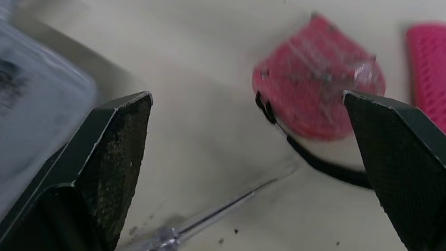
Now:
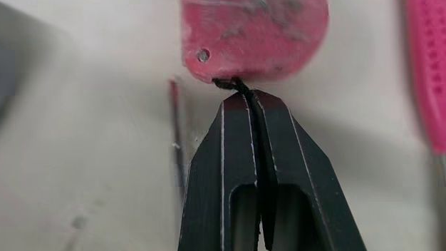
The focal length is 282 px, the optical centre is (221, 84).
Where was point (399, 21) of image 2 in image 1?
[407, 98]
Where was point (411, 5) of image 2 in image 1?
[417, 86]
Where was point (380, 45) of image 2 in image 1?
hidden
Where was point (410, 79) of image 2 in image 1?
hidden
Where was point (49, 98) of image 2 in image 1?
hidden
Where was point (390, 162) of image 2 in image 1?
hidden
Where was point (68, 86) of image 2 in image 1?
hidden
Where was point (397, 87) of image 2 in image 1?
hidden
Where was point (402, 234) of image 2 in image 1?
out of view
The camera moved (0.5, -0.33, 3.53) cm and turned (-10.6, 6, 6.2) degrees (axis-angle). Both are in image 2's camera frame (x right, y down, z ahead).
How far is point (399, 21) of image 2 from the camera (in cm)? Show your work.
Match in image 1: (407, 98)
Lens distortion: small
With the camera's turn undone = (407, 98) rotated by (10.6, -6, -6.2) degrees = (367, 29)
Disparity in x = 367 - 399 = -32 px
Pixels from centre = 367 - 221 = 146 px
Depth = (focal length * move right - pixels from centre * move ahead) / disparity = (282 * 0.5 - 146 * 3.53) / (-32) = (141 - 515.38) / (-32) = -374.38 / (-32) = 11.7 cm
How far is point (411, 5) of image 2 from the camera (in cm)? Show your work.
Match in image 1: (417, 86)
Lens distortion: small
With the camera's turn undone = (417, 86) rotated by (10.6, -6, -6.2) degrees = (376, 16)
Disparity in x = 376 - 411 = -35 px
Pixels from centre = 376 - 221 = 155 px
Depth = (focal length * move right - pixels from centre * move ahead) / disparity = (282 * 0.5 - 155 * 3.53) / (-35) = (141 - 547.15) / (-35) = -406.15 / (-35) = 11.6 cm
